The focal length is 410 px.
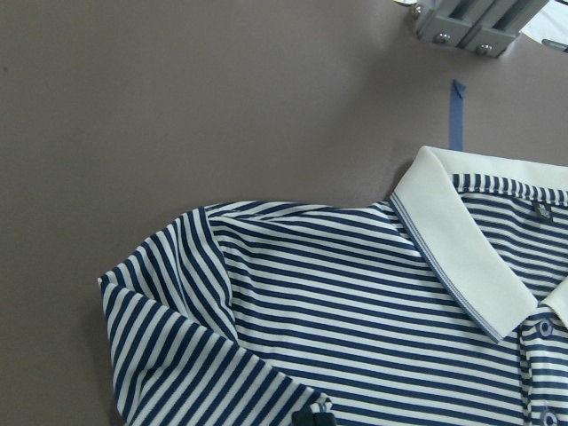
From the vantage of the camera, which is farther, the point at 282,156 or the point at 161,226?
the point at 282,156

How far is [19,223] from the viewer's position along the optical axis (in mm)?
208

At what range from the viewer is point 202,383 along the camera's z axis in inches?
7.07

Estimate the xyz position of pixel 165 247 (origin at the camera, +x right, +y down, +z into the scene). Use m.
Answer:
(-0.059, 0.016, 0.206)

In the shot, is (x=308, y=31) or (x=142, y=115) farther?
(x=308, y=31)

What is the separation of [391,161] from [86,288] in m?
0.190

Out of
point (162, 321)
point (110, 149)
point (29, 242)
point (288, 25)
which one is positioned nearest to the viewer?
point (162, 321)

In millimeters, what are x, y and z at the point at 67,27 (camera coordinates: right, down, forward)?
(-131, -113, 247)

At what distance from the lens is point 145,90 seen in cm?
24.4

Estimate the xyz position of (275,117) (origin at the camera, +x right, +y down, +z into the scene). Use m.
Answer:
(-0.006, -0.060, 0.255)

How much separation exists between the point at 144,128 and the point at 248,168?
0.207 feet

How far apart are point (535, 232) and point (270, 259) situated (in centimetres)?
17.6

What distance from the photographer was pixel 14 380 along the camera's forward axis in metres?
0.186

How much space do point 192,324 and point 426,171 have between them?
16.0 centimetres

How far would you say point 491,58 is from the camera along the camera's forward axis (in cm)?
30.4

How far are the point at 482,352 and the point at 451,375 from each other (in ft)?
0.079

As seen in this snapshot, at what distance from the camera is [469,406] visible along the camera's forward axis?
219 mm

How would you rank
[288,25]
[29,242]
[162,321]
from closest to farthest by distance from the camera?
[162,321], [29,242], [288,25]

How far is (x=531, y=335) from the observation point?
0.237 metres

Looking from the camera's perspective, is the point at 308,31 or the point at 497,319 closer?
the point at 497,319

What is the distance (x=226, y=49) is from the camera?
0.864 feet

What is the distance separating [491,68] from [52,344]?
32.8cm

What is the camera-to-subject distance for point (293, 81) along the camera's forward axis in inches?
10.44
